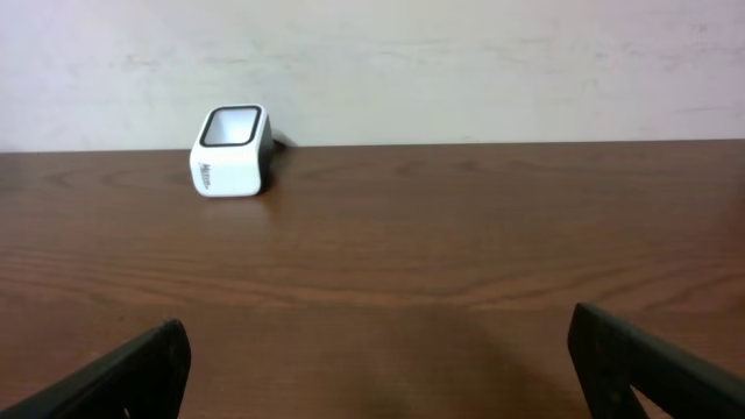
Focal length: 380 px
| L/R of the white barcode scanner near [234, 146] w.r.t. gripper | Left |
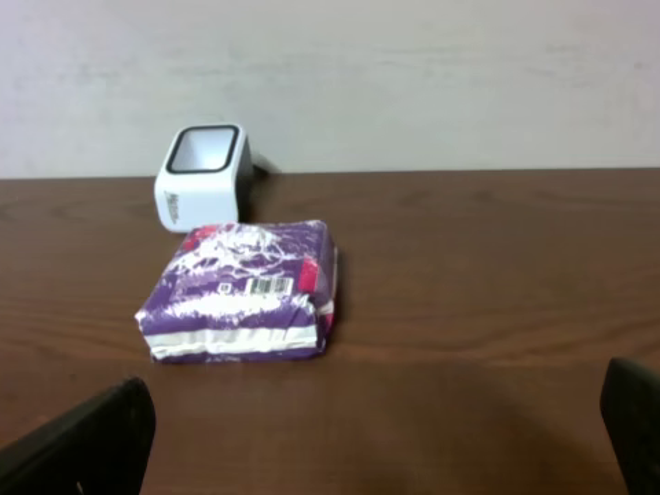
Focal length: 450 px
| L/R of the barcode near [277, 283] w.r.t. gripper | Left |
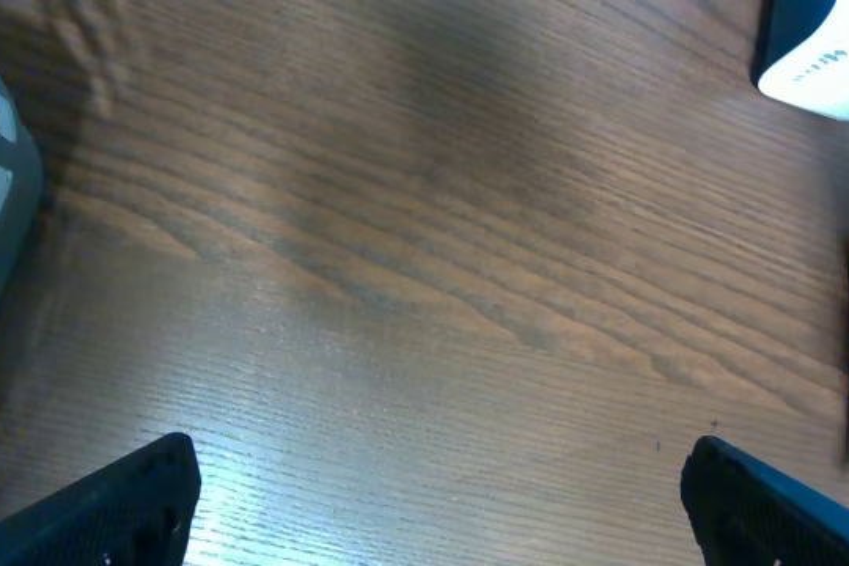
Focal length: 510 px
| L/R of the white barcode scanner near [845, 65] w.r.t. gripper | Right |
